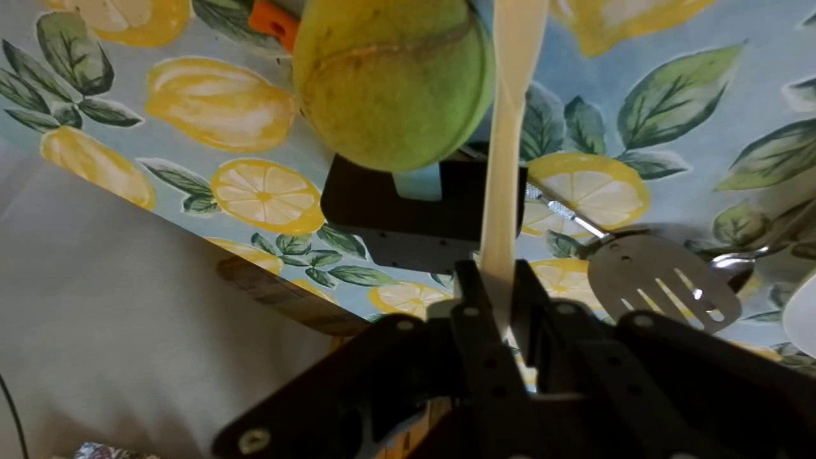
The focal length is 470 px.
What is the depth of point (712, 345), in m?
0.109
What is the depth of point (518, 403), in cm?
8.5
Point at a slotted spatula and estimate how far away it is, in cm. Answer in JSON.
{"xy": [663, 280], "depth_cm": 27.8}
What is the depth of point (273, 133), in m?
0.255
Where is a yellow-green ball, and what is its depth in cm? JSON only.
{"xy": [395, 82], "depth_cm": 13.1}
